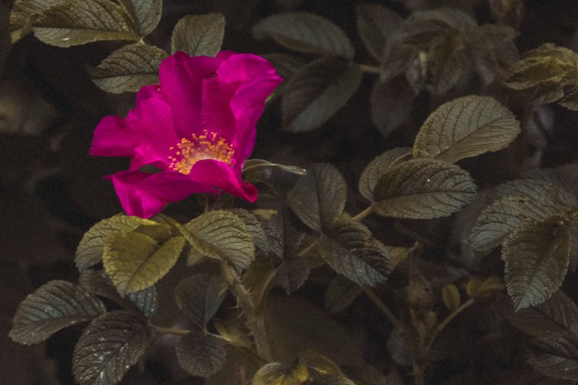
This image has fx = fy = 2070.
I'd like the distance from the camera to the sunlit leaf at pixel (53, 311). I need it in cm. 76.4
I'm curious how wide the thorny stem at pixel (248, 311) is. I need it in cm. 0.5
I'd like to know the width of the magenta rose blossom at pixel (189, 131). I need it in cm. 7.4
If I'm looking through this camera, how far away is the magenta rose blossom at pixel (189, 131) (cm)? 76.7
